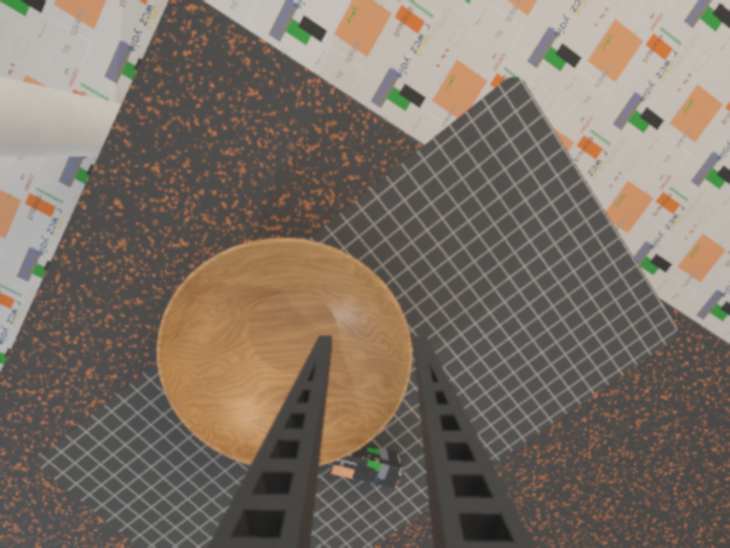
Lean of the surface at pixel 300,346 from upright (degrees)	90
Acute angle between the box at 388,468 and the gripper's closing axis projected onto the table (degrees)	18
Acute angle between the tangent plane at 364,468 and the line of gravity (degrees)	89
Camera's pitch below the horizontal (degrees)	74
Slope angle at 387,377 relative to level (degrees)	53
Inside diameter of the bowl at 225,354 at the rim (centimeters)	16.1
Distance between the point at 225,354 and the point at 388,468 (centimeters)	15.6
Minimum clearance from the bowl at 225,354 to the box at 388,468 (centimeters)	2.7
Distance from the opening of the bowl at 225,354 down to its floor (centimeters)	5.0
